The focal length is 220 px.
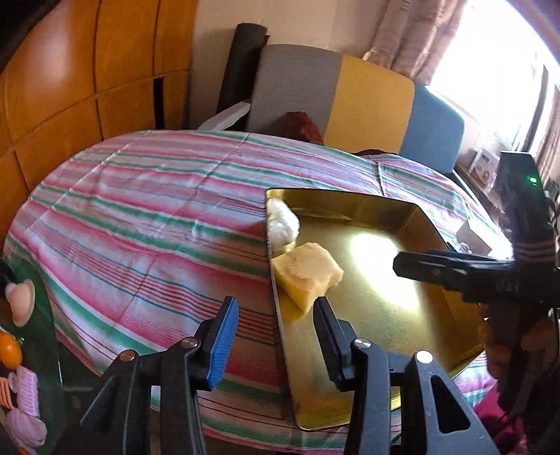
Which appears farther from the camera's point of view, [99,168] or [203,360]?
[99,168]

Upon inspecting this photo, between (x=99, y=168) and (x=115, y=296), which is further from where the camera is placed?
(x=99, y=168)

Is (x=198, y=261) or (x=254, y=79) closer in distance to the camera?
(x=198, y=261)

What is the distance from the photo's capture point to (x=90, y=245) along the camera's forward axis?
9.18 inches

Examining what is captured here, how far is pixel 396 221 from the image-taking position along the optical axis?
0.345 meters

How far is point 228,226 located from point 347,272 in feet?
0.571

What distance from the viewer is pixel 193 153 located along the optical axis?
0.434 metres

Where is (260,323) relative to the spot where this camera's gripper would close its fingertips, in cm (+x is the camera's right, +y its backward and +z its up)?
(-1.5, -8.1, -4.7)

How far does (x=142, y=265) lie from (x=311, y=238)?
231mm

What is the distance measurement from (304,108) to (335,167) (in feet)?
1.951

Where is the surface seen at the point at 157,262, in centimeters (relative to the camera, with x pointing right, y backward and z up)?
(-14.8, -24.0, -2.3)

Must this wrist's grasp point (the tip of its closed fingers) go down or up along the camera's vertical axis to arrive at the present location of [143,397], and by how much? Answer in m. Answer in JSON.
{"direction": "down", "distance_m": 0.022}

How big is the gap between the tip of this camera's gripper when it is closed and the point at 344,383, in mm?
73

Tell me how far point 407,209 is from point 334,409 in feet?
1.085

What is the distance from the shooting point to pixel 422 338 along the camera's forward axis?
0.213 m

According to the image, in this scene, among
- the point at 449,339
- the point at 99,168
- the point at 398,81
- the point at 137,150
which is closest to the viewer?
the point at 449,339

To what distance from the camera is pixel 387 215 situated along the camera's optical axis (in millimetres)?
337

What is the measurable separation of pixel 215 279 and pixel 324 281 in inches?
4.82

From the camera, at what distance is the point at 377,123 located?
2.691 ft

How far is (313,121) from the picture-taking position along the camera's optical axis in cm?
86.6

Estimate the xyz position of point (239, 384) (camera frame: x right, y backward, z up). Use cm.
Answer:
(-3.3, -16.6, -13.0)

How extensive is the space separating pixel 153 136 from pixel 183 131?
9.4 cm

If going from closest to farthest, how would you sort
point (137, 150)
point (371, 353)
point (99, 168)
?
point (371, 353)
point (99, 168)
point (137, 150)

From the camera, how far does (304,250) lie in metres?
0.238

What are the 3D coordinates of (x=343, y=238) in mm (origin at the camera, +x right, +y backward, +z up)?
(102, -311, 7)

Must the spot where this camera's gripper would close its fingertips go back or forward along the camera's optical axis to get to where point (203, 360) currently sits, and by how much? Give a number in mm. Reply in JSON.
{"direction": "back", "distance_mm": 60}

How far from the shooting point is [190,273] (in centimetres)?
23.8
